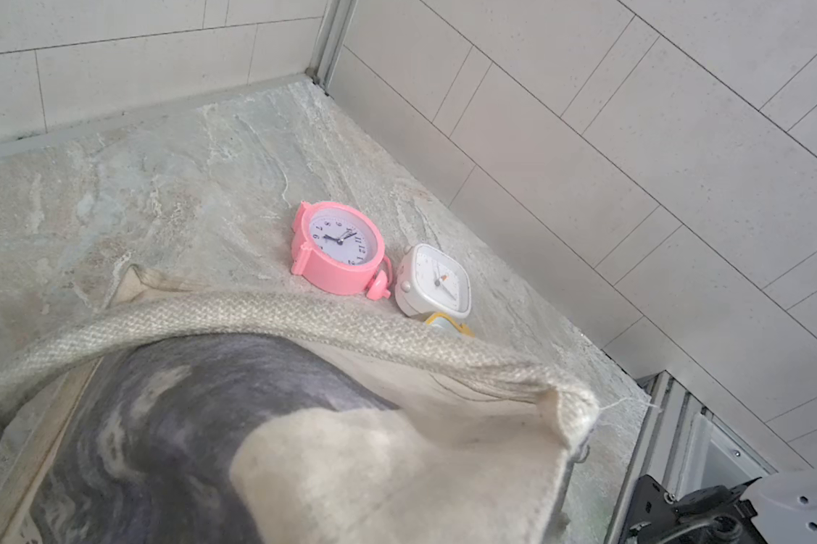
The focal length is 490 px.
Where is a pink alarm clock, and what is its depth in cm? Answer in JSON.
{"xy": [336, 247], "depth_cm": 57.1}
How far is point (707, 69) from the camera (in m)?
0.547
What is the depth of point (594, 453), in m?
0.583
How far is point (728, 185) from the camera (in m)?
0.581
